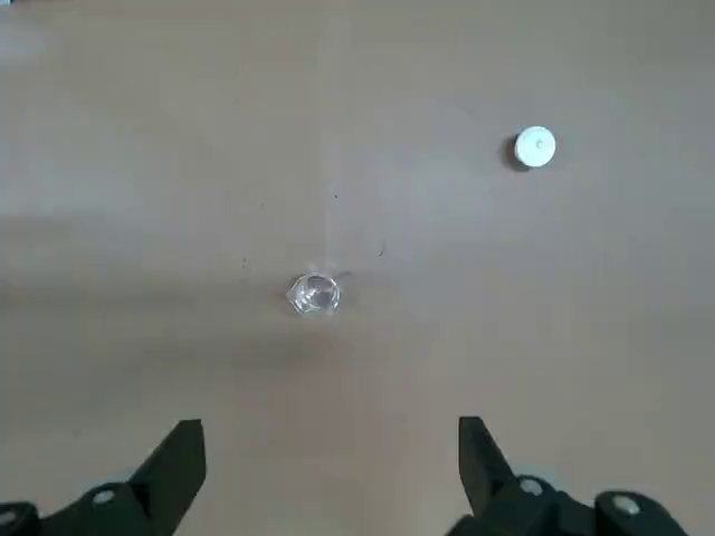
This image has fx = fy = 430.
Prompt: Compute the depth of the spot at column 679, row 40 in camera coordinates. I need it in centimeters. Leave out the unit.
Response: 58.0

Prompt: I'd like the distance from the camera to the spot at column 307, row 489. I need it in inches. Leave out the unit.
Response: 25.3

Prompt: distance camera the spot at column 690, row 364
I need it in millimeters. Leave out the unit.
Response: 623

